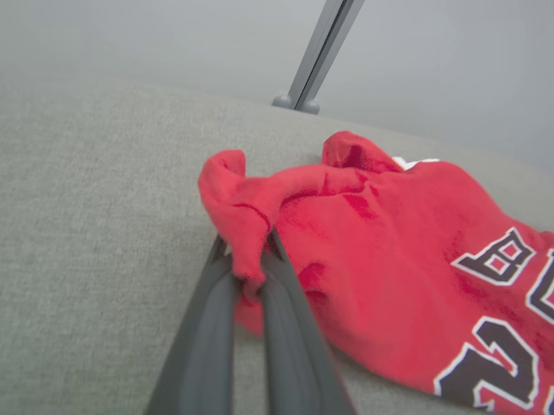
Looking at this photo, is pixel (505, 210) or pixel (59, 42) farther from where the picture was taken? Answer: Pixel (59, 42).
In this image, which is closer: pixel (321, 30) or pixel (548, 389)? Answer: Pixel (548, 389).
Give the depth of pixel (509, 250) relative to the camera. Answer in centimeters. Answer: Approximately 19.6 centimetres.
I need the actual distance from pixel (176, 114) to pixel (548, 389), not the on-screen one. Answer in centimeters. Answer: Approximately 31.1 centimetres.
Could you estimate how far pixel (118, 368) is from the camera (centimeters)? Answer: Approximately 11.1 centimetres.
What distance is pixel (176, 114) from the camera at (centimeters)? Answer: Approximately 23.8 centimetres.
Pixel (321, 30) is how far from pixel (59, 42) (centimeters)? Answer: Approximately 46.8 centimetres.
